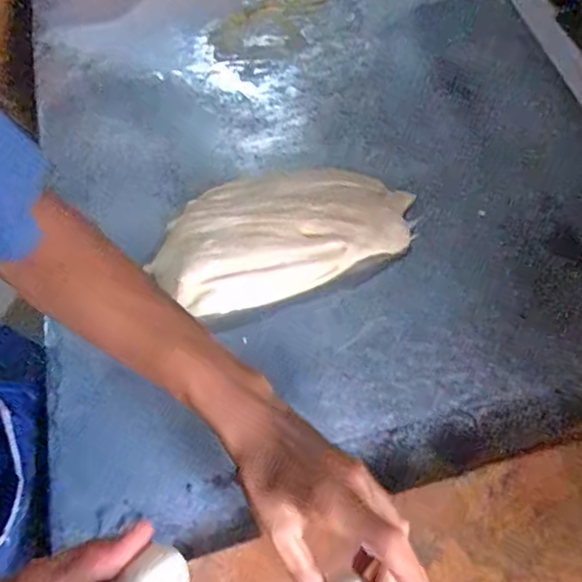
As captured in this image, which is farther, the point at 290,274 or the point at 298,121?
the point at 298,121

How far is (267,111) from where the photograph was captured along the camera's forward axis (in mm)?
708

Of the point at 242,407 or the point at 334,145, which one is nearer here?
the point at 242,407

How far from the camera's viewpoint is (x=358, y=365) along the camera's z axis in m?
0.53

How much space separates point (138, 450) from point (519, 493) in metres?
0.32

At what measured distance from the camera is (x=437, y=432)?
0.49m

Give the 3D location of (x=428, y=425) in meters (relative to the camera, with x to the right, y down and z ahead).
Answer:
(0.122, 0.118, 0.499)

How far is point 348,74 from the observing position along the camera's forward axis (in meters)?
0.75

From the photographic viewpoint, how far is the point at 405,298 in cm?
56.9

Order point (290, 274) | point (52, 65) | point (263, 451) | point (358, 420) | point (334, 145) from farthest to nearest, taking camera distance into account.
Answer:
point (52, 65), point (334, 145), point (290, 274), point (358, 420), point (263, 451)

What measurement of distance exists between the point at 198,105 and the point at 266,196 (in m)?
0.21

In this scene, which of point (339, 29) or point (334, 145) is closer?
point (334, 145)

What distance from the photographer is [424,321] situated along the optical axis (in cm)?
55.7

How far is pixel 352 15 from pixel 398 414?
23.75 inches

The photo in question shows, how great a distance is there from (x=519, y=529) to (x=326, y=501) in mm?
204

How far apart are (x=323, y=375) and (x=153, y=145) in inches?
14.62

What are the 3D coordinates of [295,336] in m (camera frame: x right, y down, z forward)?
(0.004, 0.043, 0.540)

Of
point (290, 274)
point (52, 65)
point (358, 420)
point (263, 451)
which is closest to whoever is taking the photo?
point (263, 451)

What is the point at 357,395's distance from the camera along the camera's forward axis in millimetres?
513

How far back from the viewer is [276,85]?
73.2cm

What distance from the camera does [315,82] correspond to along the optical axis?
2.414 ft

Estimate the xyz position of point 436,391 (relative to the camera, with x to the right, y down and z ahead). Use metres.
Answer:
(0.133, 0.092, 0.516)

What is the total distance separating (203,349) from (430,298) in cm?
26.7
